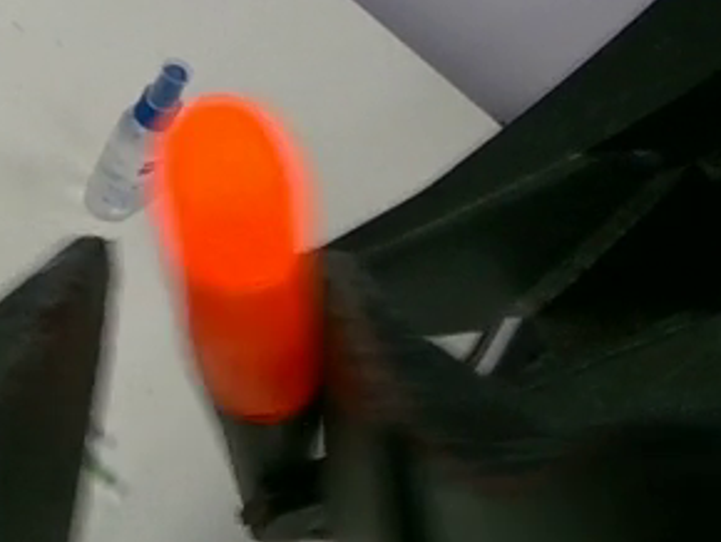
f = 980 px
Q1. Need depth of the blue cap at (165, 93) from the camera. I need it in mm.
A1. 504 mm.

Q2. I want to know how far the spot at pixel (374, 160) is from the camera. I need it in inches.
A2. 28.5 in.

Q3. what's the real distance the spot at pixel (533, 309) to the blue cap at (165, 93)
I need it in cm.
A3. 36.2 cm.

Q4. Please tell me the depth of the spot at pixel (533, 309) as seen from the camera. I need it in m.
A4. 0.183 m.

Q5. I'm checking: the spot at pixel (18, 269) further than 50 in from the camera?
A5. No.

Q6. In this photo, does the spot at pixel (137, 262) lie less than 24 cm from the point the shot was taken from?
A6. No.

